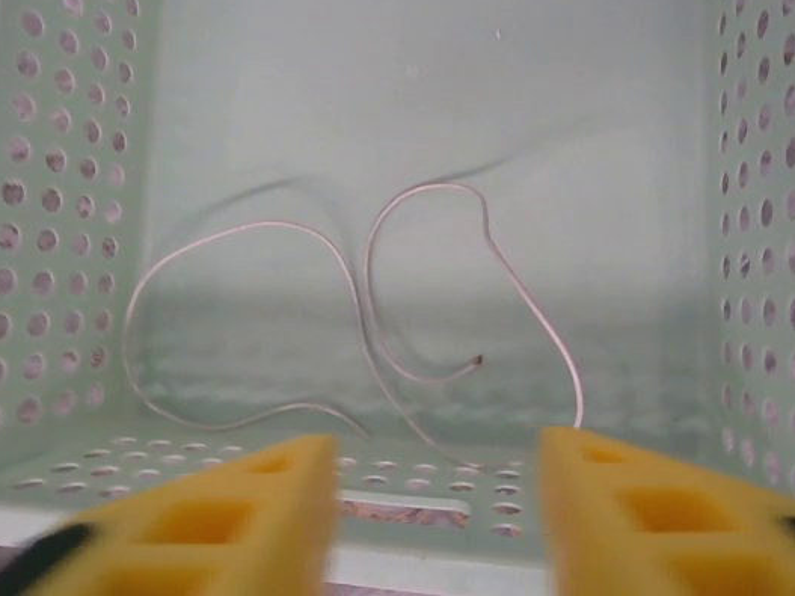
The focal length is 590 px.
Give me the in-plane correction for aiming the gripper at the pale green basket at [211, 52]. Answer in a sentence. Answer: The sideways and vertical offset from the gripper's axis to the pale green basket at [211, 52] is 0.097 meters left and 0.034 meters up.
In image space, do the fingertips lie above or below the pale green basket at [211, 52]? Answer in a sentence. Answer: The fingertips appear below the pale green basket at [211, 52] in the 2D image.
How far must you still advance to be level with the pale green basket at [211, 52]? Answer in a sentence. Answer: Measured along the approach axis, the fingertips are short of the pale green basket at [211, 52] by 0.201 meters.
